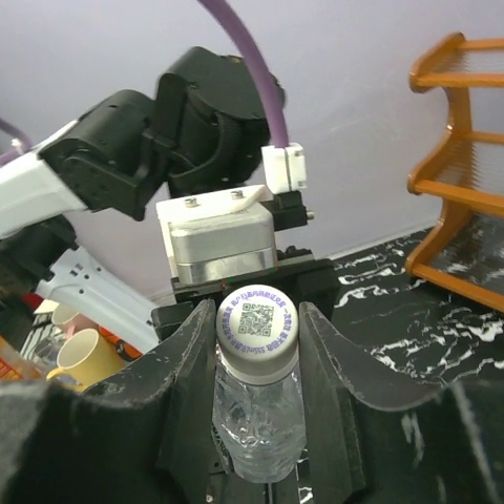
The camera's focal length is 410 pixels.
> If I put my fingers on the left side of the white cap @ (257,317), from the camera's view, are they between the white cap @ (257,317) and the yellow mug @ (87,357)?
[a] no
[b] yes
b
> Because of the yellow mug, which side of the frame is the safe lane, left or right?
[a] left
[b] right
b
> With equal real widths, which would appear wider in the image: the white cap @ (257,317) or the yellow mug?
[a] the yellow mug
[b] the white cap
b
